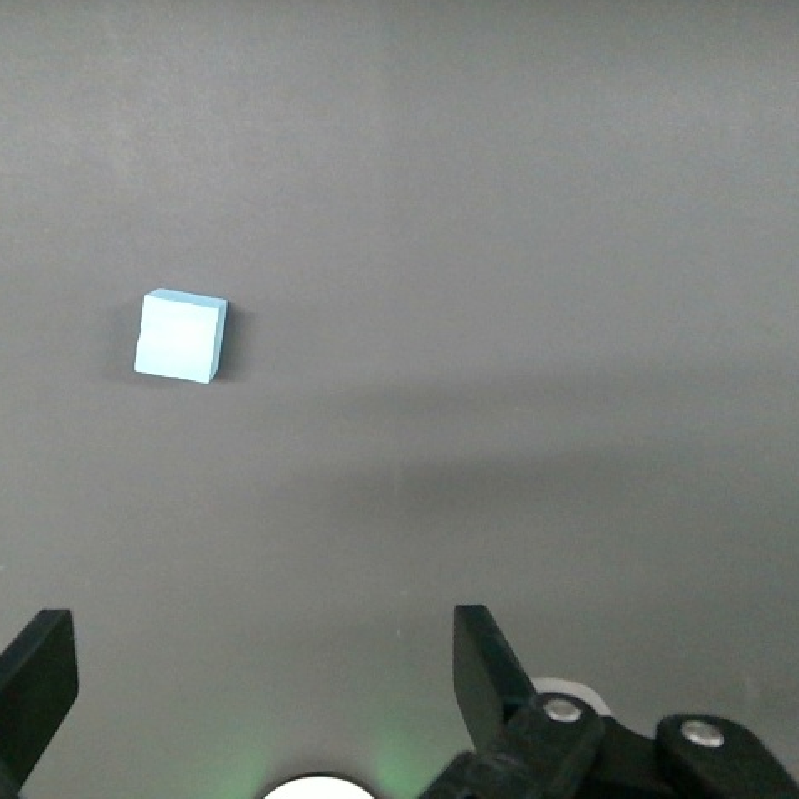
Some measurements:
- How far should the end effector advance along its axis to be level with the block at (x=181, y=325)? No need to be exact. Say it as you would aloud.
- Thirty-four centimetres
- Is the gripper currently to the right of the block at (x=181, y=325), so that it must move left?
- Yes
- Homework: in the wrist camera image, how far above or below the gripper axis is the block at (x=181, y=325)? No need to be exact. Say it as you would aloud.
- Up by nine centimetres
